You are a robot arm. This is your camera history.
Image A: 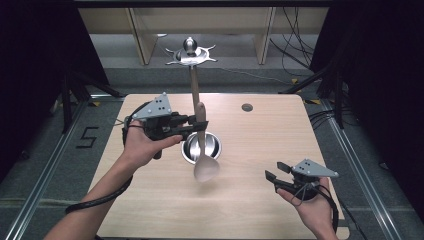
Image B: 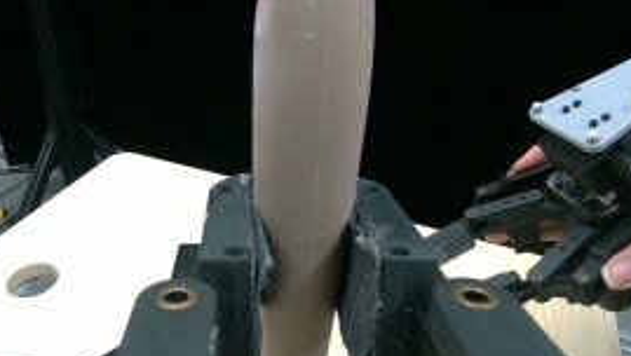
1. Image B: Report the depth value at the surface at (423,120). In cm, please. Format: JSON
{"estimate_cm": 121.7}
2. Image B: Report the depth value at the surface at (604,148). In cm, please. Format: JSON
{"estimate_cm": 28.5}
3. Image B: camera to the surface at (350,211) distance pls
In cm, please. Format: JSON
{"estimate_cm": 9.3}
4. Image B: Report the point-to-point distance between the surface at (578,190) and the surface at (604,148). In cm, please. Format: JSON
{"estimate_cm": 5.1}
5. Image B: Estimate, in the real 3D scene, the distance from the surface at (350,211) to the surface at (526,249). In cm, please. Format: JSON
{"estimate_cm": 32.2}
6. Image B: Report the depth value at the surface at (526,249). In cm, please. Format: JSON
{"estimate_cm": 37.9}
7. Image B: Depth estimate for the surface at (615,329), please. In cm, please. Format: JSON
{"estimate_cm": 48.5}
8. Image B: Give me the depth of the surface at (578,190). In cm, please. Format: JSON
{"estimate_cm": 32.9}
